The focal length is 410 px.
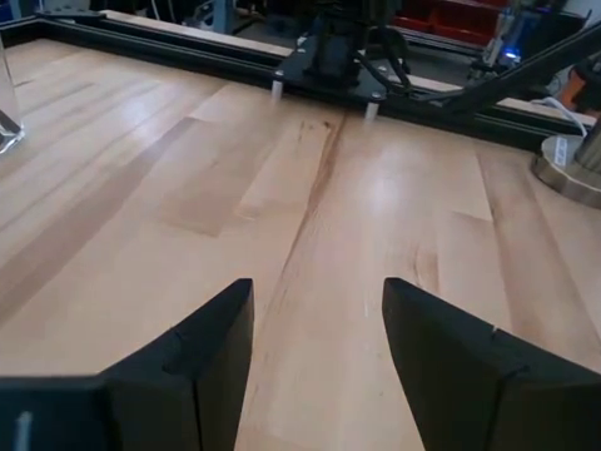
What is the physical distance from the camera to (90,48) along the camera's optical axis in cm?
47.6

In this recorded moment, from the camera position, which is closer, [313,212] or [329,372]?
[329,372]

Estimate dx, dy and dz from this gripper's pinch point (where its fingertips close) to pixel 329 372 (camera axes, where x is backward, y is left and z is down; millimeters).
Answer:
(-77, -8, 48)

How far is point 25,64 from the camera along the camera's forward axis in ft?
1.347

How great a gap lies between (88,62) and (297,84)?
0.773 feet

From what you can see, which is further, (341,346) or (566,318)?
(566,318)

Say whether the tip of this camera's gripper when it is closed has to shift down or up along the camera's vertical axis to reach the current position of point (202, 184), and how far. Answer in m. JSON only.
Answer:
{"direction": "up", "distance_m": 0.049}

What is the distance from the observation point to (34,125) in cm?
31.6

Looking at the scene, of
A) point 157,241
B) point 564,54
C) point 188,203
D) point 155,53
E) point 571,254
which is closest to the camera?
point 157,241

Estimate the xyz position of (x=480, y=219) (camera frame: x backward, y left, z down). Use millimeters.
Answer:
(-311, -136, -4)

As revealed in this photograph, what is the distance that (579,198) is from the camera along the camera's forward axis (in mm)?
358

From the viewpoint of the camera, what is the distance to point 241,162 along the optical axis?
0.321m

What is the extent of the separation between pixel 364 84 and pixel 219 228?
274 millimetres

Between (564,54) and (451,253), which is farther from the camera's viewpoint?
(564,54)

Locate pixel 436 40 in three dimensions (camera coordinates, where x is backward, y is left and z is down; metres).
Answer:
(-3.601, -1.190, -1.622)

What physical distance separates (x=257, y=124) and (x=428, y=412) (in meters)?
0.332

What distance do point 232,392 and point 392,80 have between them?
1.449ft

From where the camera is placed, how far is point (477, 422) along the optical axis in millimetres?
66

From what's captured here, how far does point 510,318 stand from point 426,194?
124mm

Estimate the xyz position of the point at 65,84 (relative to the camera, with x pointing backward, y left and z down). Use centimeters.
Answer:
(-38.8, 23.1, -13.8)

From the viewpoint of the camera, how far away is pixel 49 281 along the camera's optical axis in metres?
0.199

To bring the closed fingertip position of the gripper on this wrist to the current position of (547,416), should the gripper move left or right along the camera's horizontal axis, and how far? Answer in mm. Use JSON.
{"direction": "right", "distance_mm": 25}

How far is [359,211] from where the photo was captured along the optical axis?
29.4 cm

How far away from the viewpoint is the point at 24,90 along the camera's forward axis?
14.23 inches

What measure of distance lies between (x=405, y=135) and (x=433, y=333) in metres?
0.363

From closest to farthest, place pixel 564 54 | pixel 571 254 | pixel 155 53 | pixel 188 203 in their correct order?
pixel 188 203
pixel 571 254
pixel 564 54
pixel 155 53

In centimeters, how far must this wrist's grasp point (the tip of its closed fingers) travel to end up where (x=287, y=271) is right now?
12.5
